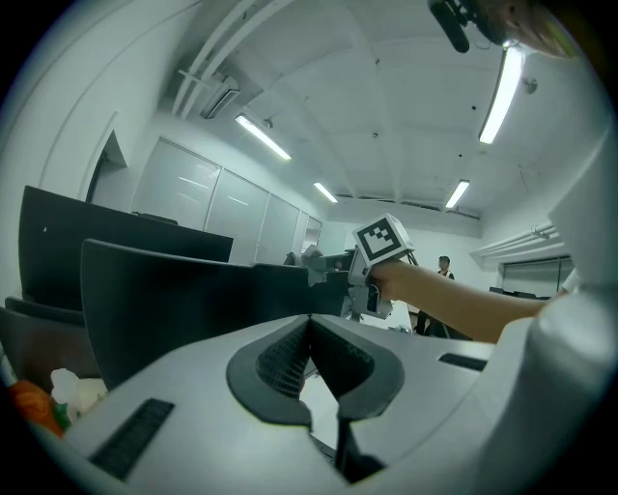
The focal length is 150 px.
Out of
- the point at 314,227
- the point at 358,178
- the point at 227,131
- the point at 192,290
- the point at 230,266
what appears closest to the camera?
the point at 192,290

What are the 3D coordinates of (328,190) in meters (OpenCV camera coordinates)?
(0.561, -1.443, 3.696)

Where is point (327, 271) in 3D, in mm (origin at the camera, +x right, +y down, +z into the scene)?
(40, 50, 284)

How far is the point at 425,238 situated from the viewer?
3787 millimetres

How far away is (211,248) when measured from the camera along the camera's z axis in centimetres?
41.3

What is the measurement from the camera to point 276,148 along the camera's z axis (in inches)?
87.21

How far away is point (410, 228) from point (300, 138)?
13.309 feet

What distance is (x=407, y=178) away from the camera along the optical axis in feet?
10.238

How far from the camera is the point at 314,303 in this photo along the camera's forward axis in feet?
1.030

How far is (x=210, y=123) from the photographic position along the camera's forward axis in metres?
1.824

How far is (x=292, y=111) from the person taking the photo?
6.281 feet

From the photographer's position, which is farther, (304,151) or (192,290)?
(304,151)

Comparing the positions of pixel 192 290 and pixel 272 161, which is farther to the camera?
pixel 272 161

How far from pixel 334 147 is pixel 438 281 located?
360.6cm

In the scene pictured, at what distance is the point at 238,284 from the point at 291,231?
12.903 feet

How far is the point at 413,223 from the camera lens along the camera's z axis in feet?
13.191

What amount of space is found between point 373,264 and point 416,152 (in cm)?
345.0

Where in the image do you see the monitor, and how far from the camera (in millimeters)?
[183,300], 133 millimeters
